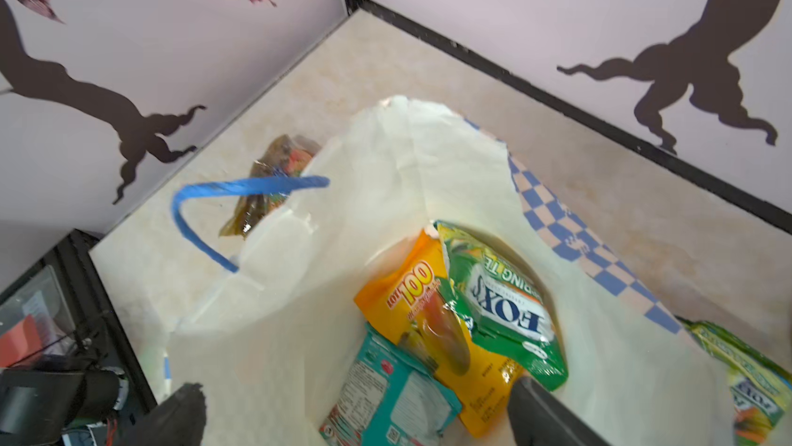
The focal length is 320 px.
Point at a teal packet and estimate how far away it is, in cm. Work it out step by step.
Pixel: (386, 423)
Opposite edges: (338, 400), (438, 445)
Size in pixels = √((438 − 338)² + (445 − 400)²) = 110 px
Physical size ≈ 11.8 cm
Distance = focal length × physical size / size in pixels = 320 × 11.8 / 110 = 34.3 cm
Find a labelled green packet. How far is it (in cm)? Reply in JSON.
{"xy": [492, 295], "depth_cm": 28.0}
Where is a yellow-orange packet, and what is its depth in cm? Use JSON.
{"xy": [404, 309], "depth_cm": 37.8}
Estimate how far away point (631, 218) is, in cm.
41.1
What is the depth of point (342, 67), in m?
0.625
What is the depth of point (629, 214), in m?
0.414
